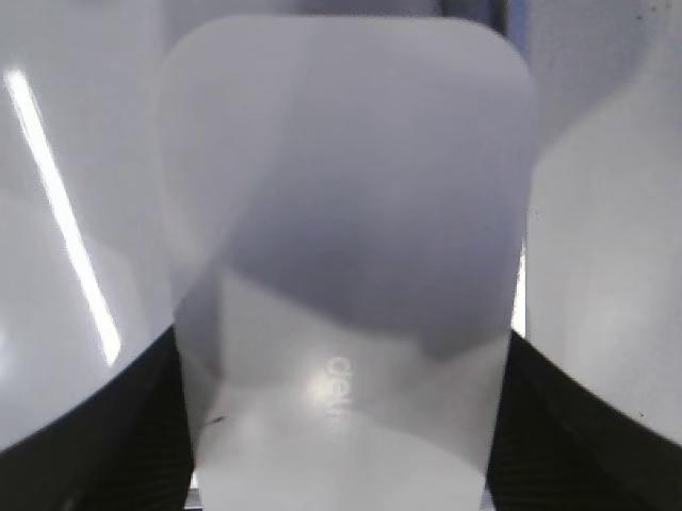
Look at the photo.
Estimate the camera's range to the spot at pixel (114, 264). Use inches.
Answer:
Around 5.7 inches.
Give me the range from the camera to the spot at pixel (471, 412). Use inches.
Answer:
4.1 inches.
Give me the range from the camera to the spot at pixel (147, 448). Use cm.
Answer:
The camera is 8.1 centimeters from the spot at pixel (147, 448).
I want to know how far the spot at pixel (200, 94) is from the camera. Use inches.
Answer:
The camera is 3.3 inches from the spot at pixel (200, 94).
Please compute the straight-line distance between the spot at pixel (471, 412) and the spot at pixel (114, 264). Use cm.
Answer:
Around 10.0 centimeters.
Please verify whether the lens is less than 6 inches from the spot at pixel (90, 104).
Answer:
yes
